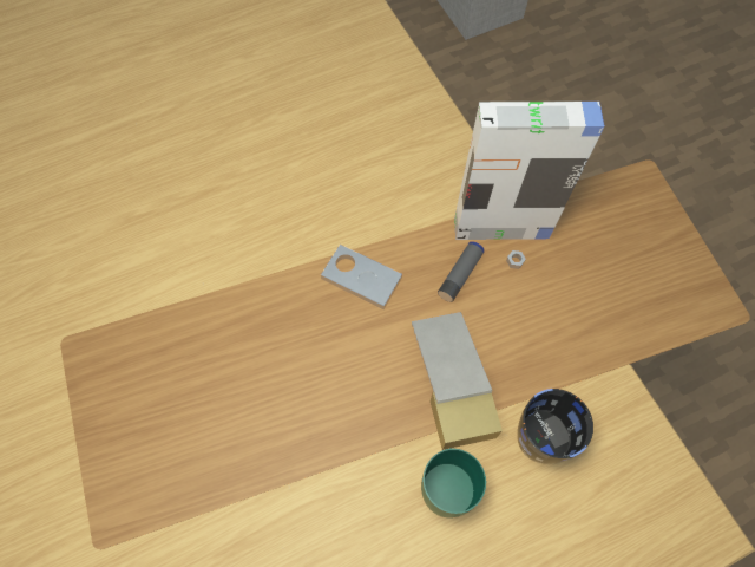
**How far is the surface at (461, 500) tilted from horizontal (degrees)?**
Approx. 1°

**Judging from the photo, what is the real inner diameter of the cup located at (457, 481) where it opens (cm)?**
Approx. 5 cm

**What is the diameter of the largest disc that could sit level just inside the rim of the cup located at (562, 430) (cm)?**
Approx. 6 cm

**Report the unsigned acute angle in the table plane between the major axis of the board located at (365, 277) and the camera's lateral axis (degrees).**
Approx. 28°

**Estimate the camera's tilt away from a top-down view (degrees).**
Approx. 25°

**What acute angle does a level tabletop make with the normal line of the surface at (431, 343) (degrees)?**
Approx. 69°

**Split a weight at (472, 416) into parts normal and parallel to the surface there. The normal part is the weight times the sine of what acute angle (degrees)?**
Approx. 90°

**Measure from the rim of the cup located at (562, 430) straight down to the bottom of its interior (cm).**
Approx. 5 cm

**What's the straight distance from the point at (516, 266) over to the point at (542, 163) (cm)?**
Approx. 13 cm

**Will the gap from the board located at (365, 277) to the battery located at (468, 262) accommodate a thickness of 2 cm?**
Yes

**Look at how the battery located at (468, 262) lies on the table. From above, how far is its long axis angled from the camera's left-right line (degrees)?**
Approx. 58°

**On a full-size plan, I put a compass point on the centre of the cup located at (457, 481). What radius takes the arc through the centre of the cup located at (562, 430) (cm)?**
Approx. 10 cm

